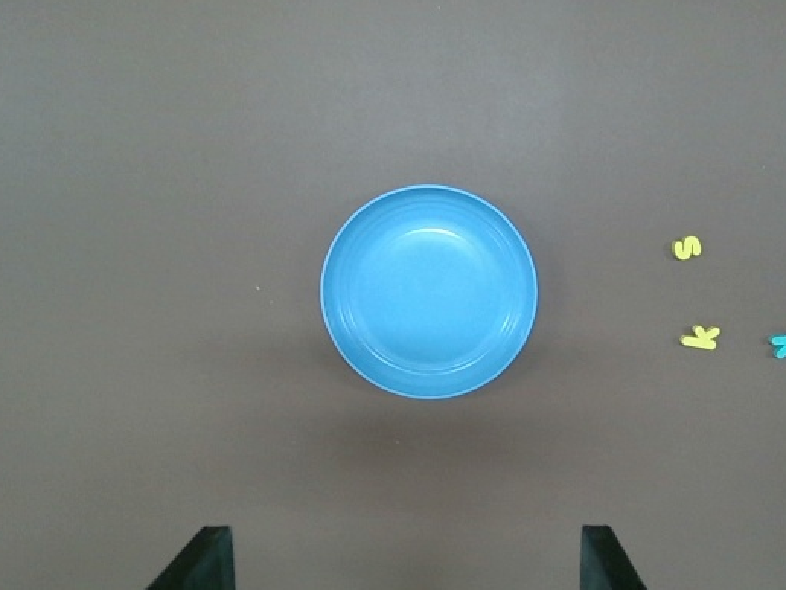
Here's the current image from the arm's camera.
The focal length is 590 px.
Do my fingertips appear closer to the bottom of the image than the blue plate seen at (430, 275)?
yes
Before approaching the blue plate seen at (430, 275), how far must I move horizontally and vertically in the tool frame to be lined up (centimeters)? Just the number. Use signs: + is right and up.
[-0.5, 6.6]
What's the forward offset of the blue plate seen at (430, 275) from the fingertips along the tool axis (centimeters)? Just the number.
39.4
